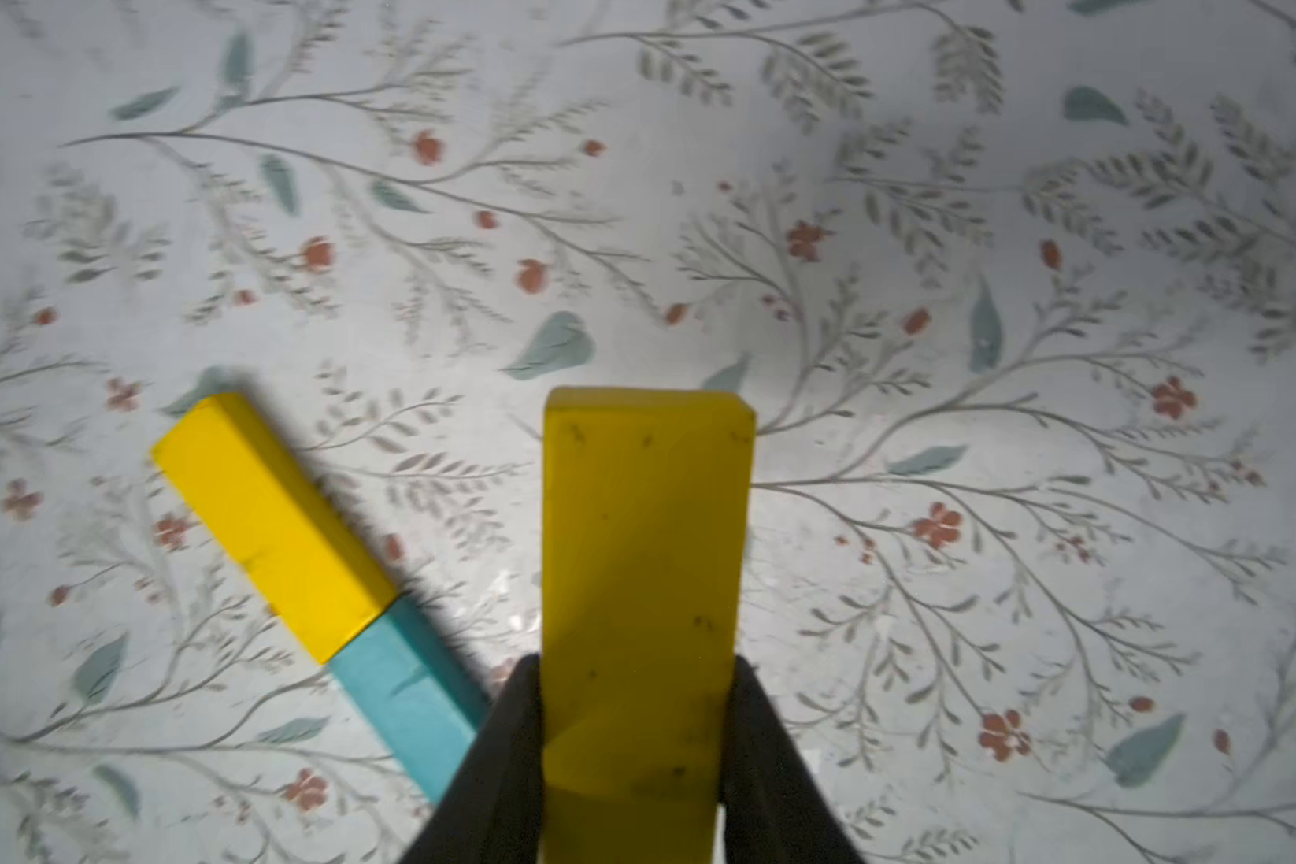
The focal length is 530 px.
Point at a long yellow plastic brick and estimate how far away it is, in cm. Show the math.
Location: (648, 454)
Opposite edges: (543, 626), (734, 629)
Size in the image = √((734 − 543)² + (629 − 626)²) = 191 px
True size ≈ 2.7 cm
Distance = focal length × true size / size in the image = 530 × 2.7 / 191 = 7.5 cm
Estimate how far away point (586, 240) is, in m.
0.189
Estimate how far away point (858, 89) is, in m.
0.185
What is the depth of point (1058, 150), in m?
0.184
